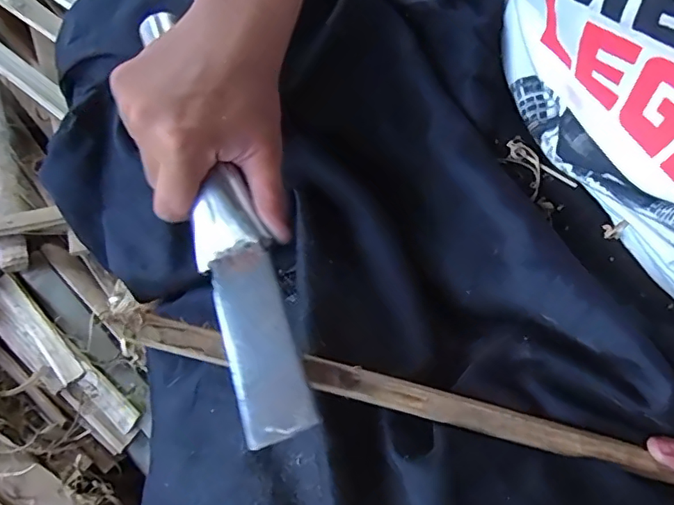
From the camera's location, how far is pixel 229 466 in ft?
1.06

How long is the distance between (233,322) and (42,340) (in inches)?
9.06

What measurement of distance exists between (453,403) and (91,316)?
305mm

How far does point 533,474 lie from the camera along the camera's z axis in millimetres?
261

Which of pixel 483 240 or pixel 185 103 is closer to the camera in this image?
pixel 185 103

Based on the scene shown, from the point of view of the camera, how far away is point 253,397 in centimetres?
24.9

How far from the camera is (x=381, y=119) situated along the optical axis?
0.36 meters

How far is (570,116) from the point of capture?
0.30 m

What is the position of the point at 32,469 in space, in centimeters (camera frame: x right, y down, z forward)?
(-22.2, 15.8, 38.7)

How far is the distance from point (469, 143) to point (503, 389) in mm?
152

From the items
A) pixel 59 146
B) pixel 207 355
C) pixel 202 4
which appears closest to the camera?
pixel 207 355

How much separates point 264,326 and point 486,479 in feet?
0.42

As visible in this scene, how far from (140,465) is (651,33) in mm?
450

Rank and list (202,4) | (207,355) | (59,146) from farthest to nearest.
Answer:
(59,146)
(202,4)
(207,355)

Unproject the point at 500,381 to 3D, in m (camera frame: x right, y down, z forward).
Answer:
(0.090, 0.070, 0.287)

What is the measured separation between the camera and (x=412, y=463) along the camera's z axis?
0.25 m

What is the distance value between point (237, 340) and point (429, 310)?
5.78 inches

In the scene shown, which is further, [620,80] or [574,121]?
[574,121]

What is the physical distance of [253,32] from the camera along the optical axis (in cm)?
28.2

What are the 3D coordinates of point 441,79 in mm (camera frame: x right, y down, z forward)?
(71, -119, 352)

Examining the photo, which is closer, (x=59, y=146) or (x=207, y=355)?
(x=207, y=355)

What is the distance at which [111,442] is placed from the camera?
407mm

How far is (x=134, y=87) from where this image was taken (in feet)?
0.89
